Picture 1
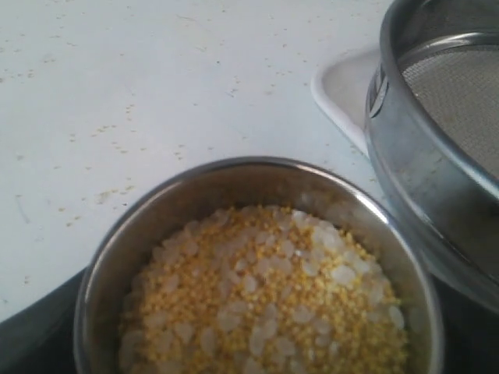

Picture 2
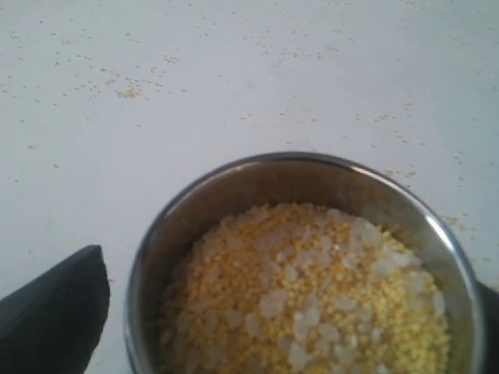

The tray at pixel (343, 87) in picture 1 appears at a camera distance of 22.2 cm.
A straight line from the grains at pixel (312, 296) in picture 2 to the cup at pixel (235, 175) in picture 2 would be 3.3 cm long.
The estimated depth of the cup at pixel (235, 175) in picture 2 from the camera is 9.3 cm.
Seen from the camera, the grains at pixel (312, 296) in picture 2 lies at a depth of 8.2 cm.
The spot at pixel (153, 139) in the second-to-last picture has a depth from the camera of 20.4 cm.
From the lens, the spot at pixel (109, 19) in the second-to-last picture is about 28.1 cm away.
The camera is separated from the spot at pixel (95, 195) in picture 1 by 18.0 cm.
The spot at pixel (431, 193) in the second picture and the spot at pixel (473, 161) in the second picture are 3.6 cm apart.
